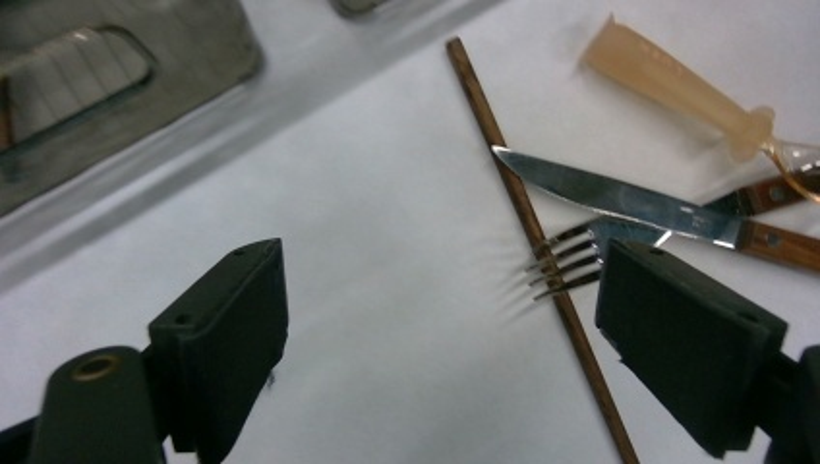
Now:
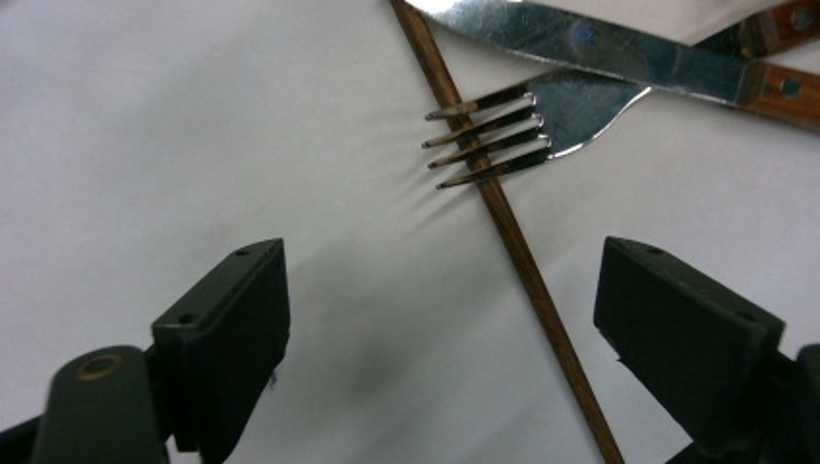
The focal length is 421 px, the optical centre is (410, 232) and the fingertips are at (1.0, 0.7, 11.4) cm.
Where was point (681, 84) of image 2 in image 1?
[695, 231]
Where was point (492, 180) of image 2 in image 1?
[563, 292]
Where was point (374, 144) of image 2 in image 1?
[480, 260]
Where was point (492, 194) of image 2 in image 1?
[563, 301]
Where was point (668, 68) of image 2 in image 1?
[683, 220]
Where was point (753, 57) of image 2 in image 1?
[744, 215]
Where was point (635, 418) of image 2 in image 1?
out of view
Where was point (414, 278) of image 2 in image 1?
[503, 359]
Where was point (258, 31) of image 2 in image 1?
[404, 178]
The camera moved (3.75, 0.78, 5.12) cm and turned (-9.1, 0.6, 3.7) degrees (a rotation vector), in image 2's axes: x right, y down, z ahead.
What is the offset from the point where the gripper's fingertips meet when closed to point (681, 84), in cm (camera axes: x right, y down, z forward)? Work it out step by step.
In image 1: (695, 231)
Lens distortion: small
With the camera's turn undone = (695, 231) rotated by (9.1, -0.6, -3.7) degrees = (690, 145)
Disparity in y = 145 − 84 = 61 px
Pixels from centre = 145 − 232 = -87 px
Depth = (focal length × move down − pixels from centre × move ahead) ÷ disparity = (421 × 0.78 − (-87) × 5.12) ÷ 61 = (328.38 − (-445.44)) ÷ 61 = 773.82 ÷ 61 = 12.7 cm
Right of the camera = (x − centre x) × depth ÷ focal length = (681 − 410) × 12.7 ÷ 421 = 8.2 cm
Down from the camera = (y − centre y) × depth ÷ focal length = (84 − 232) × 12.7 ÷ 421 = -4.5 cm
Offset = (right, down, depth) − fingertips = (8.2, -4.5, 12.7) − (1.0, 0.7, 11.4) = (7.2, -5.2, 1.3) cm
Would the fingertips close on that exact spot? no
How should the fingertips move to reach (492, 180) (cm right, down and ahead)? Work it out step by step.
In image 1: (563, 292)
Lens distortion: small
With the camera's turn undone = (563, 292) rotated by (9.1, -0.6, -3.7) degrees = (558, 215)
Disparity in x = 558 − 492 = 66 px
Pixels from centre = 558 − 410 = 148 px
Depth = (focal length × move right − pixels from centre × move ahead) ÷ disparity = (421 × 3.75 − 148 × 5.12) ÷ 66 = (1578.75 − 757.76) ÷ 66 = 820.99 ÷ 66 = 12.4 cm
Right of the camera = (x − centre x) × depth ÷ focal length = (492 − 410) × 12.4 ÷ 421 = 2.4 cm
Down from the camera = (y − centre y) × depth ÷ focal length = (180 − 232) × 12.4 ÷ 421 = -1.5 cm
Offset = (right, down, depth) − fingertips = (2.4, -1.5, 12.4) − (1.0, 0.7, 11.4) = (1.4, -2.2, 1.0) cm
Would the fingertips close on that exact spot? no
